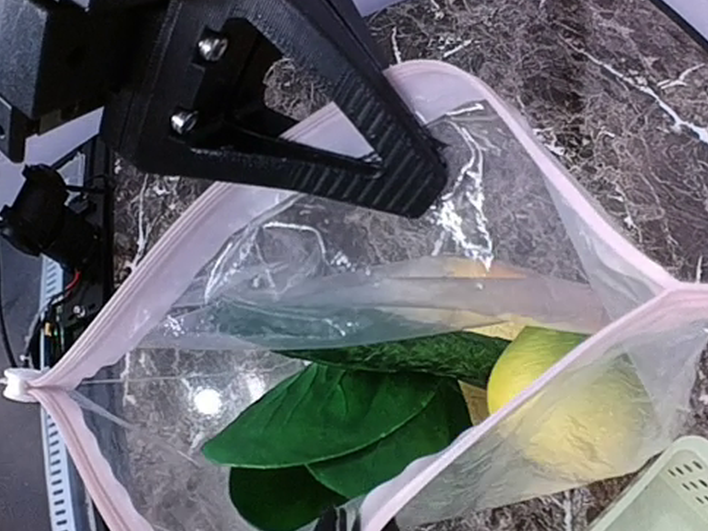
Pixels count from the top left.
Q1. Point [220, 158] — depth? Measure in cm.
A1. about 11.9cm

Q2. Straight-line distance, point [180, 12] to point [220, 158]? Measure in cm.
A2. about 3.8cm

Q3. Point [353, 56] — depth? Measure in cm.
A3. about 10.2cm

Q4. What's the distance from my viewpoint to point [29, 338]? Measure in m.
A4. about 0.527m

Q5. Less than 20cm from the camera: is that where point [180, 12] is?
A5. yes

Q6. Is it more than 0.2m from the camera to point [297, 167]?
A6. no

